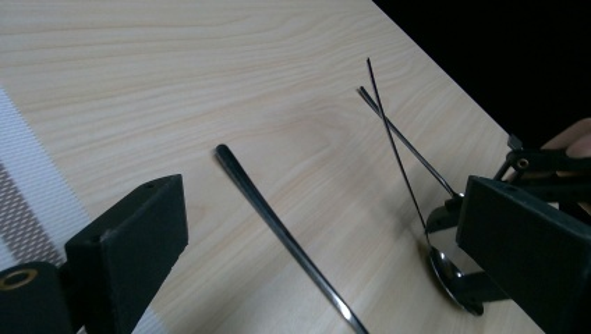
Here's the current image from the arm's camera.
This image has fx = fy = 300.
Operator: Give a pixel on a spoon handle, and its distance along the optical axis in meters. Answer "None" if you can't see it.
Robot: 279,230, 0.17 m
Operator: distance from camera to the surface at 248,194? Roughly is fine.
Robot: 0.17 m
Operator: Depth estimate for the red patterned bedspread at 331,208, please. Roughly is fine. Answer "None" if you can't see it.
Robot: None
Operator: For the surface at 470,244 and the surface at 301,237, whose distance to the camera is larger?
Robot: The surface at 301,237
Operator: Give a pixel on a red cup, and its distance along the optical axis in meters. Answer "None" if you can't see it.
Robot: None
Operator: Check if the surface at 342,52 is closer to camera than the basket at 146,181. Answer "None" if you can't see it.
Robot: None
